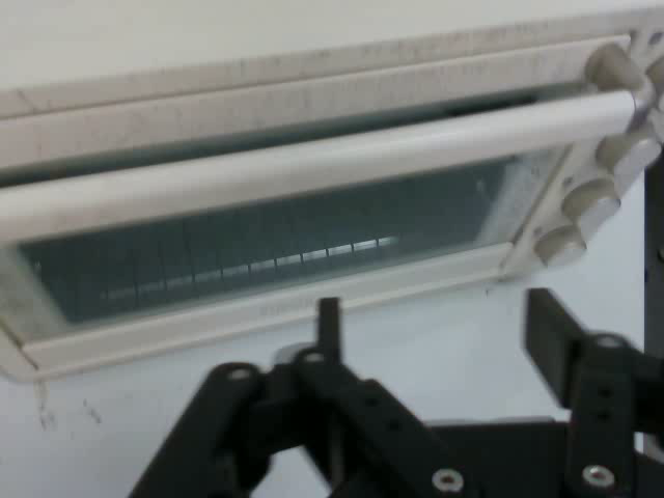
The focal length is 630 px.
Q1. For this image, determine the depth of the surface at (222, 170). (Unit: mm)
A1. 275 mm

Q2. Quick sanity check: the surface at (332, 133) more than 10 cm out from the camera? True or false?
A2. true

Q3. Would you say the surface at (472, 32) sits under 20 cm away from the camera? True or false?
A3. false

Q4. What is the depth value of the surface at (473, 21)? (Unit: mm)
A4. 294 mm

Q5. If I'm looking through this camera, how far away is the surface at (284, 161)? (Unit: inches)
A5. 11.1 in

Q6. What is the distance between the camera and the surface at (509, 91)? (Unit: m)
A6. 0.330 m

